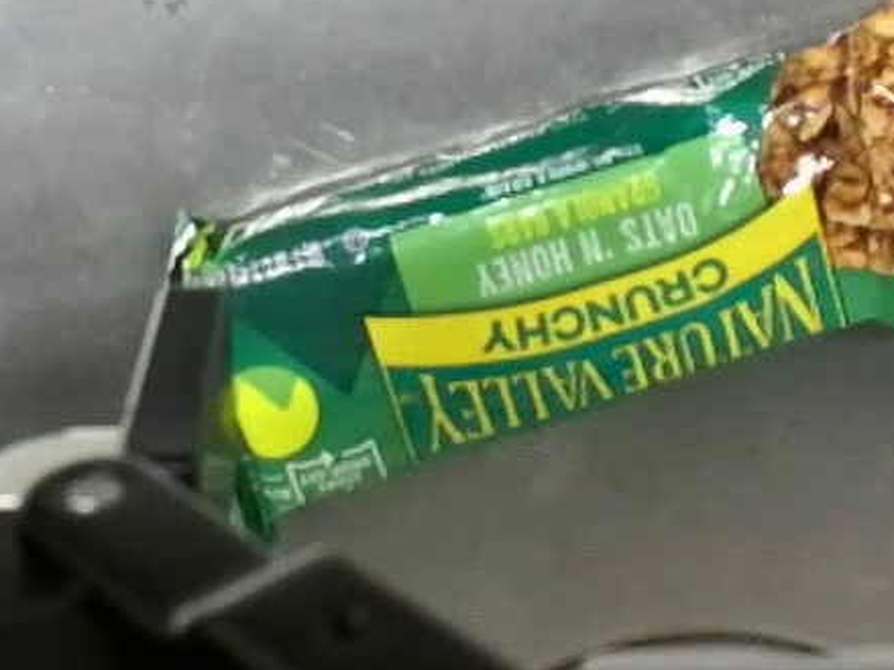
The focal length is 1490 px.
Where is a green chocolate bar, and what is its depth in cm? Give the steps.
Location: (795, 196)
Edge pixels: (567, 113), (654, 386)
Size in pixels = sqrt((654 - 567)**2 + (386 - 113)**2) = 287 px
Real size ~ 4.2 cm
Distance = focal length * real size / size in pixels = 1490 * 4.2 / 287 = 21.8 cm
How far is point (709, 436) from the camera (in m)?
0.24
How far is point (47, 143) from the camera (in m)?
0.23
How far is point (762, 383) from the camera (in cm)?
24.2
